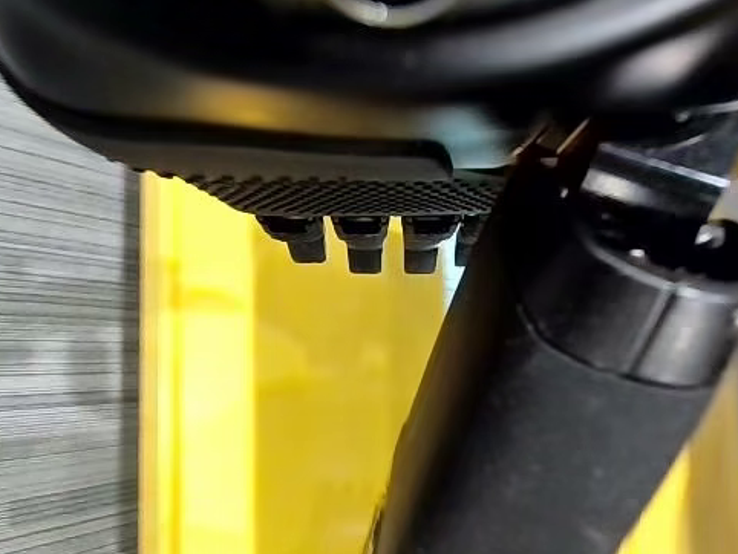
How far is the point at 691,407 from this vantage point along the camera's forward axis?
6.4cm

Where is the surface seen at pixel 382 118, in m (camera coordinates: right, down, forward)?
(0.002, -0.021, 0.063)

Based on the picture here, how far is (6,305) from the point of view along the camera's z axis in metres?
0.552

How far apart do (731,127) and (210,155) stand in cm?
7.2

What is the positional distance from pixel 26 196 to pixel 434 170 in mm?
651

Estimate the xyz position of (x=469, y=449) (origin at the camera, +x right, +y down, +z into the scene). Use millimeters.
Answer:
(17, 29, 77)

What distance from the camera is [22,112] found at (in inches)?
22.87

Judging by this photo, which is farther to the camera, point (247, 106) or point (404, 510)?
point (404, 510)

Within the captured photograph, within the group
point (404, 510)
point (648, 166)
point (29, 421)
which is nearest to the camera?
point (648, 166)

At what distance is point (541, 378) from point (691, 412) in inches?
0.88

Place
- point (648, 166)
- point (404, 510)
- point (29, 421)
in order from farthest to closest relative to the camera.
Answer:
1. point (29, 421)
2. point (404, 510)
3. point (648, 166)

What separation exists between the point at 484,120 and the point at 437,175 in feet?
0.046

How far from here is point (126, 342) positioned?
2.075ft

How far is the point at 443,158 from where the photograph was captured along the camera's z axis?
7.0 centimetres

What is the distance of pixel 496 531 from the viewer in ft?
0.263

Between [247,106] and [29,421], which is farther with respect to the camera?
[29,421]

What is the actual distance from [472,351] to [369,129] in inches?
1.50

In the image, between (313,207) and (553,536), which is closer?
(553,536)

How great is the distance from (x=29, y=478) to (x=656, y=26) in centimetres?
69.6

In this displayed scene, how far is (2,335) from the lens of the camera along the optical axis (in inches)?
21.52

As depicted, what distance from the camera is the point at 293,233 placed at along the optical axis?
128mm

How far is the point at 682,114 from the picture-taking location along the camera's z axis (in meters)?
0.057

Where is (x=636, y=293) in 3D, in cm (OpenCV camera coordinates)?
(3.5, 0.2, 5.8)
